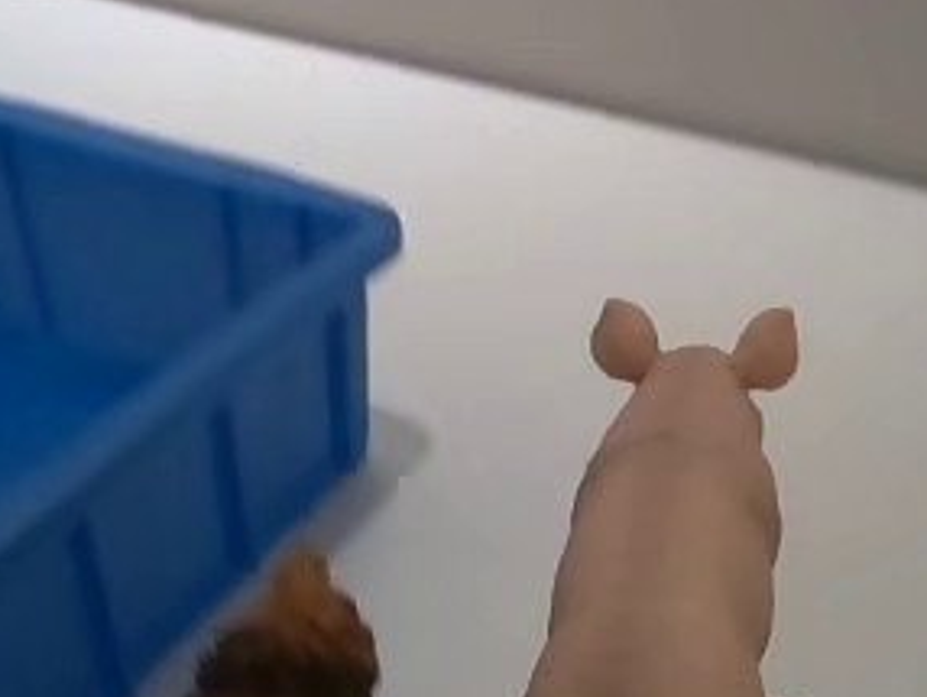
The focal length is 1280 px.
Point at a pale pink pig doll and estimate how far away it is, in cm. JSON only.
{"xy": [666, 568], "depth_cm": 16.2}
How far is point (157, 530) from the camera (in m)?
0.274
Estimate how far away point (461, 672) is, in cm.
30.1
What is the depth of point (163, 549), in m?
0.278
